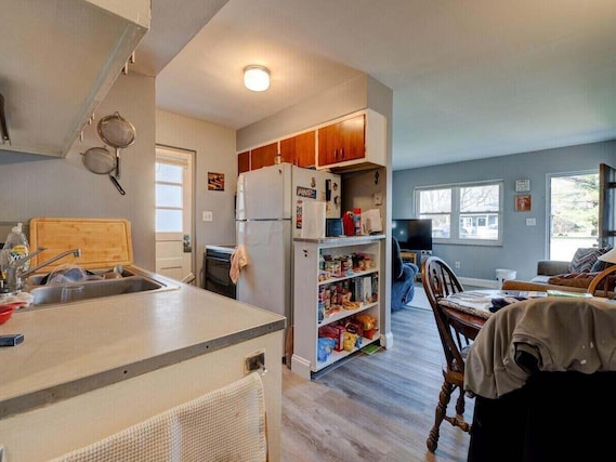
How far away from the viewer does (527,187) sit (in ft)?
16.9

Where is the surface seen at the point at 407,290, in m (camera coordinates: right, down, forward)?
(1.41, 0.84, 4.09)

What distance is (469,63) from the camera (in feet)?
8.06

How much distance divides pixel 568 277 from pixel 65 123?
3940 millimetres

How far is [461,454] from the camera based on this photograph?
4.97 feet

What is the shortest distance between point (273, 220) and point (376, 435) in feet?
5.54

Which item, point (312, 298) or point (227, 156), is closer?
point (312, 298)

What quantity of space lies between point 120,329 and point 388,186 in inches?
99.5

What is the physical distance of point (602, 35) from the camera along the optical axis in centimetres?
206

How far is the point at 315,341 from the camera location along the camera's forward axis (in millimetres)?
2252

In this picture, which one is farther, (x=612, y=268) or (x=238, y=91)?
(x=238, y=91)

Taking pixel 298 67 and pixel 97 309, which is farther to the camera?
pixel 298 67

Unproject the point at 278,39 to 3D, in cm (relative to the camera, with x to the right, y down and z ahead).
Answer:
(-22, -142, 214)

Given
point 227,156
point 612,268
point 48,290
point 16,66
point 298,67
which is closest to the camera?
point 16,66

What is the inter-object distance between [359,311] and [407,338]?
2.64 feet

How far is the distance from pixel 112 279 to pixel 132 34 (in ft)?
3.99

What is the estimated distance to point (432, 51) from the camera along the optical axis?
90.0 inches

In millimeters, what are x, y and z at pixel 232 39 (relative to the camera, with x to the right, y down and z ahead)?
(-566, -1432, 2159)

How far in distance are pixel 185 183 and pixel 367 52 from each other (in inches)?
105

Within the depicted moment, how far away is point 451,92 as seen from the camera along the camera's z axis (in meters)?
3.01

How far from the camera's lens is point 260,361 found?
832mm

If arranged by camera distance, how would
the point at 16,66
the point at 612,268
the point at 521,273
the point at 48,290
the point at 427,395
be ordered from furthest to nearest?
the point at 521,273 > the point at 427,395 > the point at 612,268 > the point at 48,290 > the point at 16,66

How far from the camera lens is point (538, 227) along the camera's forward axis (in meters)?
5.03
